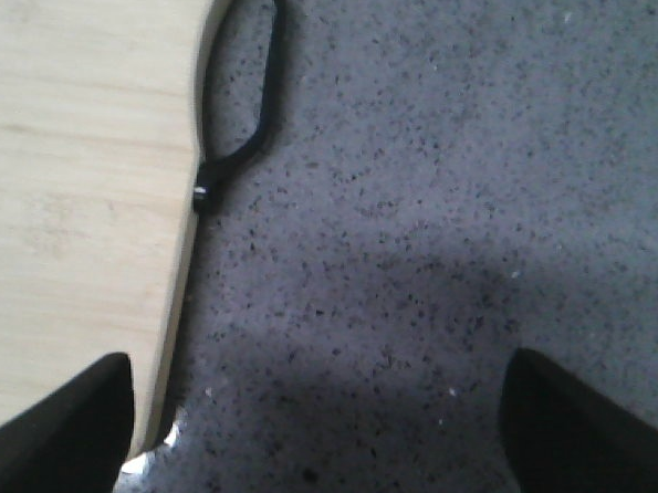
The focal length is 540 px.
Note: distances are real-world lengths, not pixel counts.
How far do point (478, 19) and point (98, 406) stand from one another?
19.1 cm

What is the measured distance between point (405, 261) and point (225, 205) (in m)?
0.065

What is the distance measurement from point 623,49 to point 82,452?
226mm

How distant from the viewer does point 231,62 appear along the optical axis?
20.0cm

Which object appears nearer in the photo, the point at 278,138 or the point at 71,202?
the point at 71,202

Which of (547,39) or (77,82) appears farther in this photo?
(547,39)

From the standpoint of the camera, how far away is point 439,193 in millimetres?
193

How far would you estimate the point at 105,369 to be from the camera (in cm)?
10.3

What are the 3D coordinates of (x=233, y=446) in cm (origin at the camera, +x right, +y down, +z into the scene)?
(-2.9, 6.2, 16.8)

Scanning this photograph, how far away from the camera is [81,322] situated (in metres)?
0.157

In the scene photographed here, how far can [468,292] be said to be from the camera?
7.28 inches

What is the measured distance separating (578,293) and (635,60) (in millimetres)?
97

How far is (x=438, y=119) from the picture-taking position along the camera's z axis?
0.199 meters

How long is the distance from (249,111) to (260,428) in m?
0.109

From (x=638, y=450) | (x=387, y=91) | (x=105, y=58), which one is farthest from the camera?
(x=387, y=91)

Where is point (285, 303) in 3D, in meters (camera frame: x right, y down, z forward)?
(-0.014, 0.019, 0.180)

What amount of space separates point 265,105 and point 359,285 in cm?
7.0

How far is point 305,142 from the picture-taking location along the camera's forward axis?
19.4cm

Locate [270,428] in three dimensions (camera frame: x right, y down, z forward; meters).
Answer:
(-0.018, 0.057, 0.170)

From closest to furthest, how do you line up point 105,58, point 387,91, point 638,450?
point 638,450
point 105,58
point 387,91

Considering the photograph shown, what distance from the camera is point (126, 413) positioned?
0.360ft

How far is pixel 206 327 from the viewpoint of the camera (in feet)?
0.579
